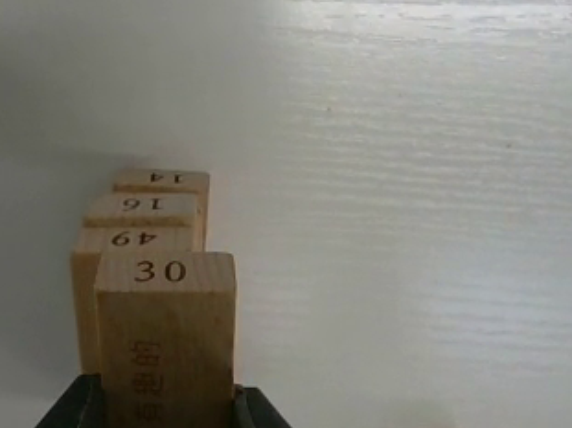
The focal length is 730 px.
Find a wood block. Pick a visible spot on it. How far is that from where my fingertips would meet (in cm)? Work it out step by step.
Where the fingertips would meet: at (165, 400), depth: about 14.9 cm
Wood block: at (122, 208), depth: about 15.9 cm
Forward = object depth - fingertip depth = 15.9 - 14.9 = 1.0 cm
Right of the fingertips: about -1.0 cm
Down from the fingertips: about -4.1 cm
Straight-line distance = sqrt(forward^2 + right^2 + down^2) = sqrt(1.0^2 + (-1.0)^2 + (-4.1)^2) = 4.3 cm
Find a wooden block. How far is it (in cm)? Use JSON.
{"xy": [162, 304], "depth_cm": 11.8}
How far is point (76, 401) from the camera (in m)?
0.13
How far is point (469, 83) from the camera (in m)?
0.18
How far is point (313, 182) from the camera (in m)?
0.19
